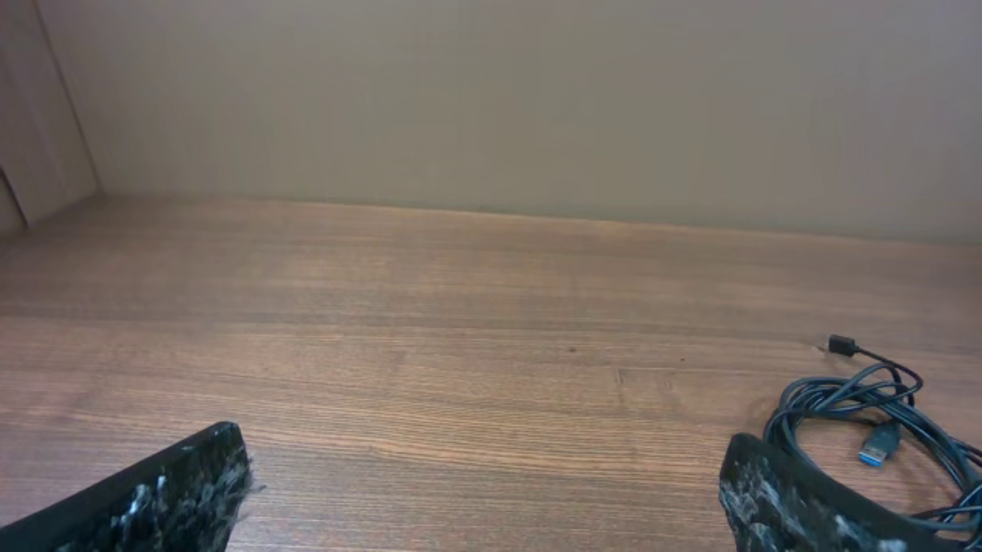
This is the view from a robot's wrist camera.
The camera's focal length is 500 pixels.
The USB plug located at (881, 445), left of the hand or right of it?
I'm going with right.

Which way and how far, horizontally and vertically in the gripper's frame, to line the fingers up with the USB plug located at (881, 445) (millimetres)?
It's 251 mm right and 164 mm down in the gripper's frame.

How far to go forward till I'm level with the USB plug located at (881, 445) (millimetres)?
166 mm more.

